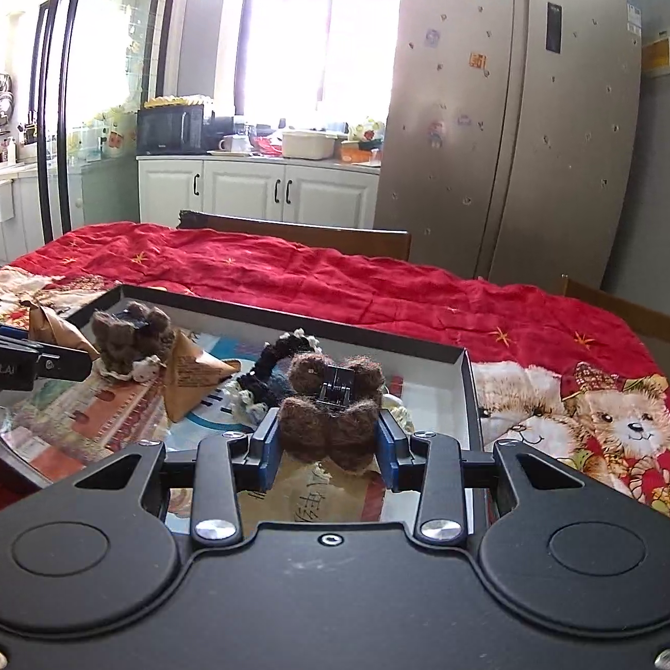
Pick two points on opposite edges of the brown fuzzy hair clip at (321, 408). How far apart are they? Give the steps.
Actual span ≈ 3.4 cm
Endpoints: (282, 403), (378, 416)
Span in pixels = sqrt((378 - 282)^2 + (416 - 403)^2) = 97 px
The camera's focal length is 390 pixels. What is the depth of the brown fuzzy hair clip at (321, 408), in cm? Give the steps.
Depth = focal length * actual span / span in pixels = 390 * 3.4 / 97 = 13.7 cm
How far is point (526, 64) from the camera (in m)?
0.933
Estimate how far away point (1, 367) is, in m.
0.117
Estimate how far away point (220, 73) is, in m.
1.844
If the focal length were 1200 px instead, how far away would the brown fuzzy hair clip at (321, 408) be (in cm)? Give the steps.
Depth = focal length * actual span / span in pixels = 1200 * 3.4 / 97 = 42.1 cm
